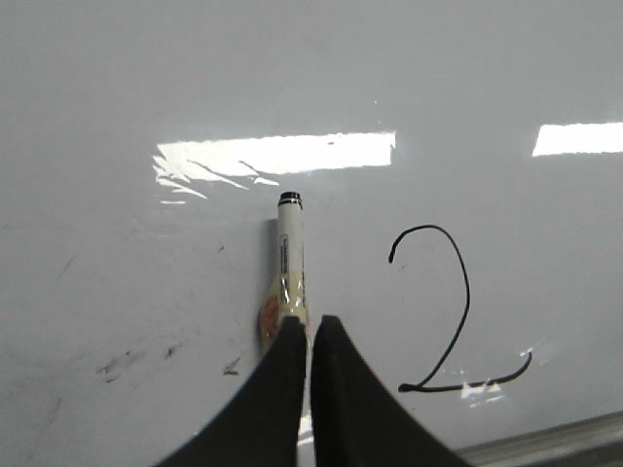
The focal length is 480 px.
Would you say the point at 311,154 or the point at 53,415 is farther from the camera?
the point at 311,154

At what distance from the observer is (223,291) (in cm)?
27.9

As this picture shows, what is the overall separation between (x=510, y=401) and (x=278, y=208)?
19.0cm

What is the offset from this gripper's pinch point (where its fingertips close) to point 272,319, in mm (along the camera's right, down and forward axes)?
(-22, 26, 154)

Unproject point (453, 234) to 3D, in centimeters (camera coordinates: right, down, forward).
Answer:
(10.1, 1.5, 34.3)

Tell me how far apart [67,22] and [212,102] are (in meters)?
0.104

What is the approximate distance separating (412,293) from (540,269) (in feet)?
0.363

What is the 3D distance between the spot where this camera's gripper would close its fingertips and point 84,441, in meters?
0.175

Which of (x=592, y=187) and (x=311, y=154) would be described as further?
(x=592, y=187)

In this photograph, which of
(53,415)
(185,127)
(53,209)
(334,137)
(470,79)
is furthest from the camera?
(470,79)

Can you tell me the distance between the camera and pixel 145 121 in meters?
0.306

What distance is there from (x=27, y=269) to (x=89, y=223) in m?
0.038

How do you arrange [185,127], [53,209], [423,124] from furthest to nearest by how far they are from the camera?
[423,124] → [185,127] → [53,209]

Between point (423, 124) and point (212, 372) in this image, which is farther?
point (423, 124)

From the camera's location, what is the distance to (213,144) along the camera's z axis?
31.5 cm

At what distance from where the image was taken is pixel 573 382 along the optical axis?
1.065 ft

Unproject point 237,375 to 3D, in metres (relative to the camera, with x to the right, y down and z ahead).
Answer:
(-0.041, 0.087, 0.262)

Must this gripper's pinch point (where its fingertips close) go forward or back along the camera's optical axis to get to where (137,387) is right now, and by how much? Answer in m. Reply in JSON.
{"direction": "forward", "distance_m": 0.130}

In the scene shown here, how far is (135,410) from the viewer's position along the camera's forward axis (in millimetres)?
242

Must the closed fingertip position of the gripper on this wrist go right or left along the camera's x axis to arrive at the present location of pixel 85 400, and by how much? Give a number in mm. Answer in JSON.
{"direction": "left", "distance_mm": 111}

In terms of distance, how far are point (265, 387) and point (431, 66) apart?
0.372 metres

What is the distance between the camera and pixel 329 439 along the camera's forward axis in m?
0.082

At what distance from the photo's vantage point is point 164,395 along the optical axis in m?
0.248

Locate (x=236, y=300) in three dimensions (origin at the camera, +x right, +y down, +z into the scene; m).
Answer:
(-0.044, 0.050, 0.279)

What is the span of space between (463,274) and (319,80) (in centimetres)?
17.6

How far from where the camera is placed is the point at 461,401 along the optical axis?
295mm

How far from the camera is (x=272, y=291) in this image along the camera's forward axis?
281 millimetres
